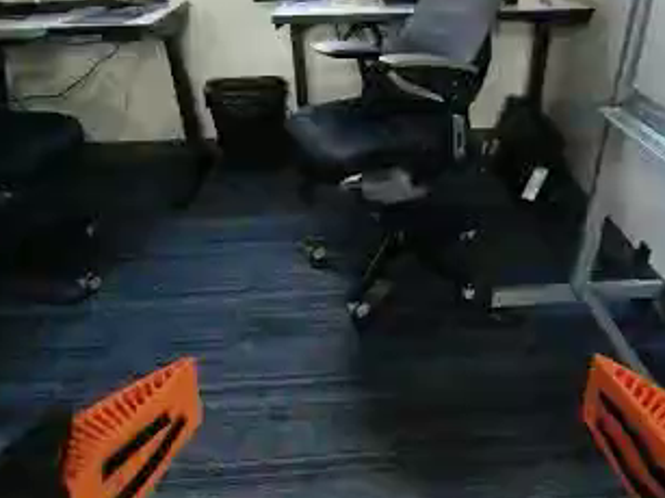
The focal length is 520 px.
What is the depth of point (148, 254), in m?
1.941
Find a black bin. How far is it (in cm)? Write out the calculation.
Location: (243, 102)
Edge pixels: (246, 79), (249, 165)
Size in pixels = √((249 − 246)² + (165 − 79)²) = 86 px
Physical size ≈ 40.3 cm
Depth = focal length × physical size ÷ size in pixels = 520 × 40.3 ÷ 86 = 243.7 cm
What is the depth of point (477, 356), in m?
1.467
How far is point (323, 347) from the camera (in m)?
1.511
